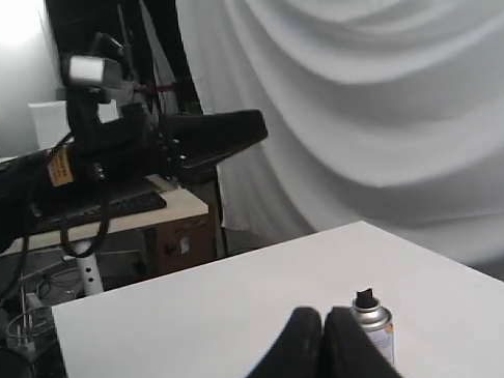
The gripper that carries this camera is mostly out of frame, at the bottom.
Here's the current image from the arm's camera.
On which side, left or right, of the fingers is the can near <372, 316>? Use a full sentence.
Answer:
To bring the tool in line with the can near <372, 316>, nudge it right.
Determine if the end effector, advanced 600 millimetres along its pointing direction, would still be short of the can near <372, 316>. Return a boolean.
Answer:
False
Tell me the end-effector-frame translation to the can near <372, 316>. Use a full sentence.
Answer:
Go 64 millimetres to the right, 206 millimetres down and 379 millimetres forward.
